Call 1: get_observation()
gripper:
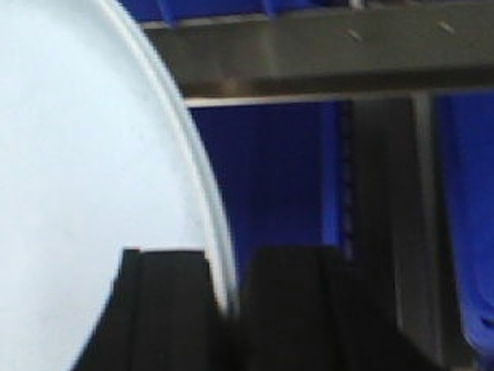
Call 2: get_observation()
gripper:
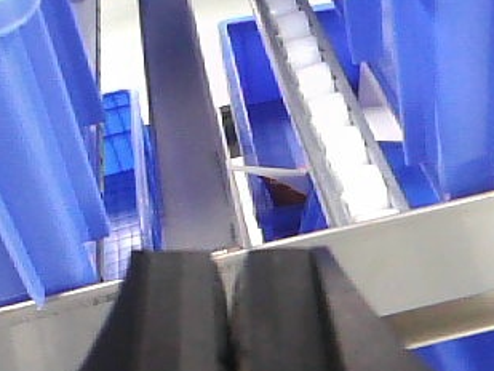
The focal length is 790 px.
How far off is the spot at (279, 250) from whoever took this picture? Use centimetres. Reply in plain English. About 11.1 cm from the camera.
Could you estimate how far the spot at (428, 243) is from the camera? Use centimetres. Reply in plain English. Somewhere near 40.0 cm.
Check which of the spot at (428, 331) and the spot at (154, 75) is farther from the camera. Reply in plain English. The spot at (154, 75) is farther.
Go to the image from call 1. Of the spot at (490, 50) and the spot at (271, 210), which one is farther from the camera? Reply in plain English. My answer is the spot at (271, 210).
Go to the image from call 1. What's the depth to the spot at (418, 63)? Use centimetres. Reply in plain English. About 51.0 cm from the camera.
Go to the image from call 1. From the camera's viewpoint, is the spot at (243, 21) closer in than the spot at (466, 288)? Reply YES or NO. YES.
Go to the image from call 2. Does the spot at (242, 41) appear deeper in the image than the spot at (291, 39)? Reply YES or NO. YES.
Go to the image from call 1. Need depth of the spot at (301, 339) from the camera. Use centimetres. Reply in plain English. Somewhere near 9.8 cm.
